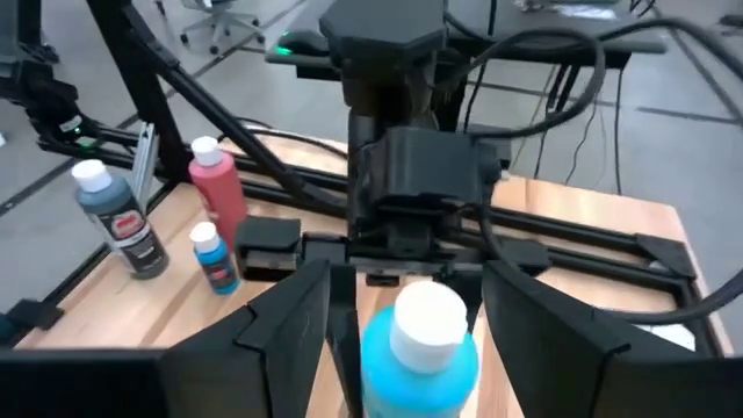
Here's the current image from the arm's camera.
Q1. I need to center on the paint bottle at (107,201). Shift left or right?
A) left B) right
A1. A)

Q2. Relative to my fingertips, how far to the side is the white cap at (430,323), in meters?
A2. right 0.010 meters

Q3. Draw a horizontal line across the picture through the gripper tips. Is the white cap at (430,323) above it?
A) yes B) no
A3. B)

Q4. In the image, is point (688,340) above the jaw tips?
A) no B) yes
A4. A)

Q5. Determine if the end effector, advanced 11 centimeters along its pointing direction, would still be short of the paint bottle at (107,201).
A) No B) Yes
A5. B)

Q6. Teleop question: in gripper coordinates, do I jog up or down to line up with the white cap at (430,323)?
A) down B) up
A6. A)

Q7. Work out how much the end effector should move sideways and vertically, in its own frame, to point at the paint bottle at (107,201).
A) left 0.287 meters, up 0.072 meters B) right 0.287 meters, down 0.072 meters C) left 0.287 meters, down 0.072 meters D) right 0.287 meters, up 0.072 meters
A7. C)

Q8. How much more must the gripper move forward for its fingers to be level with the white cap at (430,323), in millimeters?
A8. 17 millimeters

